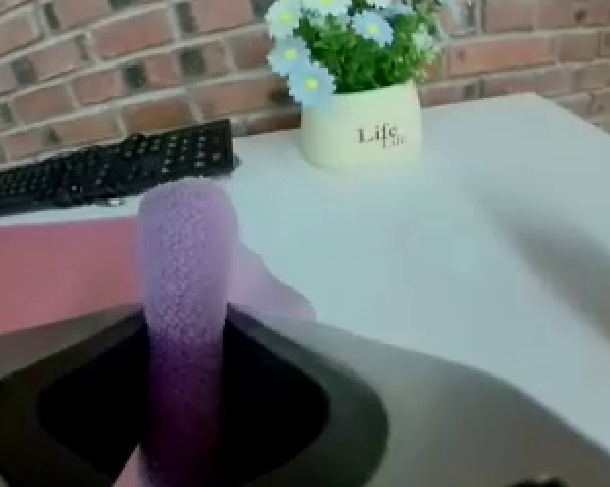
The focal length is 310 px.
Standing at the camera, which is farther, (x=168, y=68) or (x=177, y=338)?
(x=168, y=68)

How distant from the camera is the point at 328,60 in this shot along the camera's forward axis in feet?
0.801

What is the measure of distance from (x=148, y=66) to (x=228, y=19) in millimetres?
126

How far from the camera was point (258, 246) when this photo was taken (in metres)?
0.247

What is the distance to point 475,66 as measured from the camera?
42.0 cm

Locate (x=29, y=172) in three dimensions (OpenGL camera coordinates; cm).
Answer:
(-39.1, 8.1, -32.2)

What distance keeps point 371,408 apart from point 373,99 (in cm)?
26.5

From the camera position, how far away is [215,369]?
9.8 cm

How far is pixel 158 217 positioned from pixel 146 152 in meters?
0.300

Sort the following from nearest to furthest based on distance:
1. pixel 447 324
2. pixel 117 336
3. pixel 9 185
1. pixel 117 336
2. pixel 447 324
3. pixel 9 185

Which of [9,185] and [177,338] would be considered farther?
[9,185]

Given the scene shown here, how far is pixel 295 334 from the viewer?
95 millimetres

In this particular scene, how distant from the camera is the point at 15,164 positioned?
367mm

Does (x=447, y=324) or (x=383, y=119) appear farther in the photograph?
(x=383, y=119)

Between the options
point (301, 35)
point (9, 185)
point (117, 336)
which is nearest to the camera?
point (117, 336)

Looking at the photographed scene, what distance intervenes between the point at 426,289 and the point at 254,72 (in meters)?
0.320

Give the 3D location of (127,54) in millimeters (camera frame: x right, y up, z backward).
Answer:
(-219, 241, -302)

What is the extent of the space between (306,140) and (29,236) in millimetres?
326

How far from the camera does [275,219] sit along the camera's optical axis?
269 mm

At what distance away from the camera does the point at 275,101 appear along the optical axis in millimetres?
395

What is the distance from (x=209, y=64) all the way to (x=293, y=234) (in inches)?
10.14

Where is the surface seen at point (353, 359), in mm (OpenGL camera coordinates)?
(13, -30, -85)

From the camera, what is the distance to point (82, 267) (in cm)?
22.6
